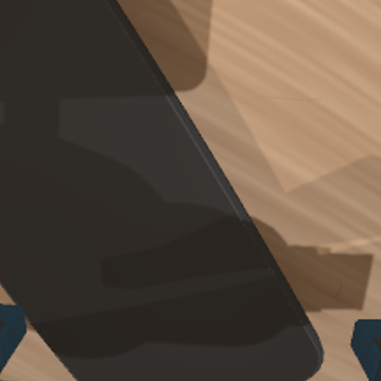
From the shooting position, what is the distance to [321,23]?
116 millimetres

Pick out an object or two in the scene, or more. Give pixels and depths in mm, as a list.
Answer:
- phone (92,185): 121 mm

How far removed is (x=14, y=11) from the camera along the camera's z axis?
0.362ft

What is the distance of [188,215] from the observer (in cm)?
12.2

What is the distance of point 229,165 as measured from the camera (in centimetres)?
12.7

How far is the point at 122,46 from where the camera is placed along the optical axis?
112 millimetres
